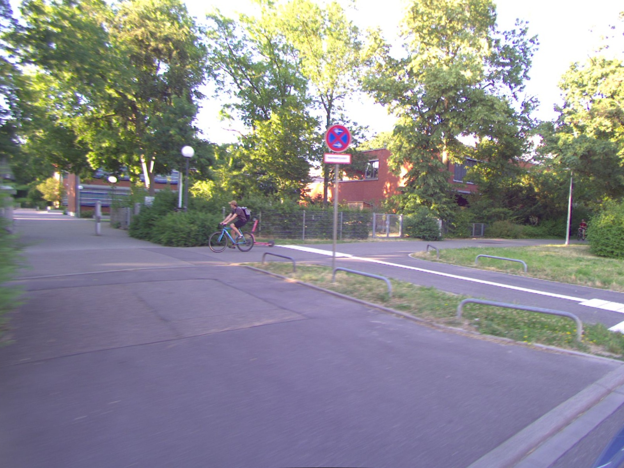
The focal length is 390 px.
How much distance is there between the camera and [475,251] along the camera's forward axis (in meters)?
14.4

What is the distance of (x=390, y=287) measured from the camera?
7.18 m

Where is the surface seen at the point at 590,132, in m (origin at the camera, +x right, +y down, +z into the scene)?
(14.32, -5.02, 19.28)

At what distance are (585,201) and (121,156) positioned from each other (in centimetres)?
5034

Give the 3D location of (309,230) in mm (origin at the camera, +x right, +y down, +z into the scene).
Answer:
(-101, -155, 20022)

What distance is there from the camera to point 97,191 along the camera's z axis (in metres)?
52.1

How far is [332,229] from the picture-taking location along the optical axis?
21088 millimetres

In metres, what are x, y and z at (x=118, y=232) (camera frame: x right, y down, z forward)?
(-10.76, -0.07, 22.05)

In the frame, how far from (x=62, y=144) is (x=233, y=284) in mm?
32905

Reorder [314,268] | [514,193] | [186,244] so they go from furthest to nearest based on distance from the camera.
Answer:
[514,193] → [186,244] → [314,268]

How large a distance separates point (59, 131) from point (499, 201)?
3679 centimetres

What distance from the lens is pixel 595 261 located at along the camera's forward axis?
1277cm

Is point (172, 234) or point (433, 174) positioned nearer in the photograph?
point (172, 234)

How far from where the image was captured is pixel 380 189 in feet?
148

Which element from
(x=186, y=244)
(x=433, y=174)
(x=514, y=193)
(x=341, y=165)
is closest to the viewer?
(x=186, y=244)

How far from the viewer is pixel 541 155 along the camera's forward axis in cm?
1841

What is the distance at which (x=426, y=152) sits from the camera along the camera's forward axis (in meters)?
26.5

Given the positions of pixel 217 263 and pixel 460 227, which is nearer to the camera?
pixel 217 263

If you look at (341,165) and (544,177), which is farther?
(544,177)

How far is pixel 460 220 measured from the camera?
27218 mm

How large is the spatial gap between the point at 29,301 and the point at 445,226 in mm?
25198

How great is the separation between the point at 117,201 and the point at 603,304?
28.8 meters

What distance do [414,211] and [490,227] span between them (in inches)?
456
